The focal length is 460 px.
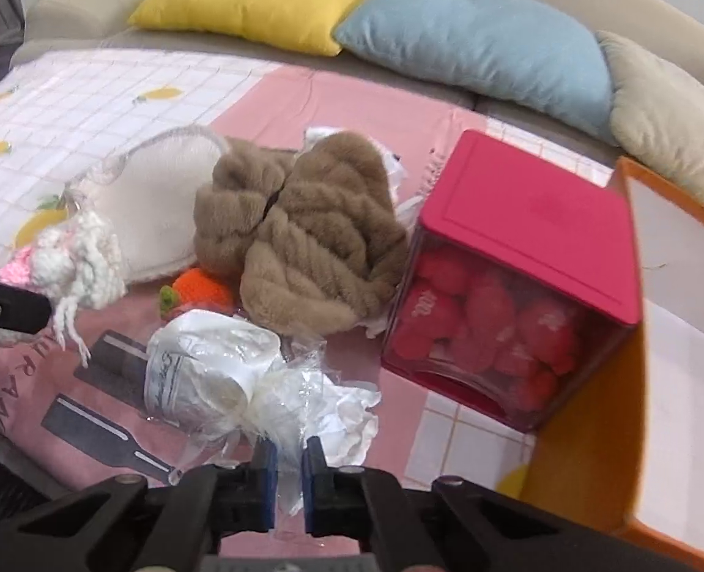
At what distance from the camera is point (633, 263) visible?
211mm

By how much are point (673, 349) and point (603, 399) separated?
0.222 metres

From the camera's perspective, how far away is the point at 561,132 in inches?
23.25

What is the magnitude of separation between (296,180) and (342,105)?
0.315 metres

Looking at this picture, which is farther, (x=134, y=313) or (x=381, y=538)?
(x=134, y=313)

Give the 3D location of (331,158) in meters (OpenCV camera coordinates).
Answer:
(-0.011, -0.075, 0.262)

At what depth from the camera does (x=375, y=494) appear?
0.270 ft

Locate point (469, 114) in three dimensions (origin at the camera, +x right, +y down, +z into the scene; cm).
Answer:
(15.3, -22.0, 54.6)

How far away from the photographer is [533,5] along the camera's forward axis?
2.133 feet

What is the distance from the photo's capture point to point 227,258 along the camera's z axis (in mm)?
251

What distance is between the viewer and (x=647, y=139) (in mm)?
509

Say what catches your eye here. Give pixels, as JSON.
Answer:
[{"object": "orange box", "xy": [690, 354]}, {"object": "clear plastic bag", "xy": [237, 378]}]

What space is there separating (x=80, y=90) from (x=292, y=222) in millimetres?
524

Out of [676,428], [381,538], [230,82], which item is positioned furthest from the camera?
[230,82]

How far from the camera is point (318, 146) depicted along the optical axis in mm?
268

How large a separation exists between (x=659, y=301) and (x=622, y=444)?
280 mm

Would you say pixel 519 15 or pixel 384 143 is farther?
pixel 519 15

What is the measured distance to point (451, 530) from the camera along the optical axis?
0.073 m
